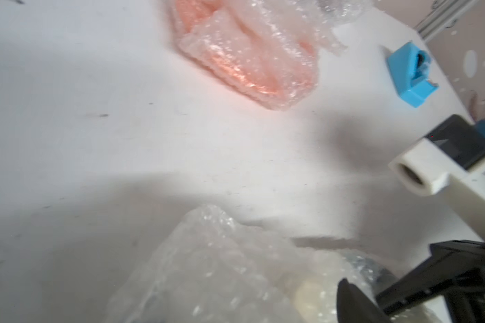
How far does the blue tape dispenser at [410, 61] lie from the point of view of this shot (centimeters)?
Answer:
The depth is 38.4 centimeters.
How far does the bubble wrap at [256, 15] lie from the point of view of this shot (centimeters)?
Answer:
The depth is 16.5 centimeters.
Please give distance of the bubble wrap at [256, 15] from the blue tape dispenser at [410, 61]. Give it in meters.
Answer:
The distance is about 0.347 meters.
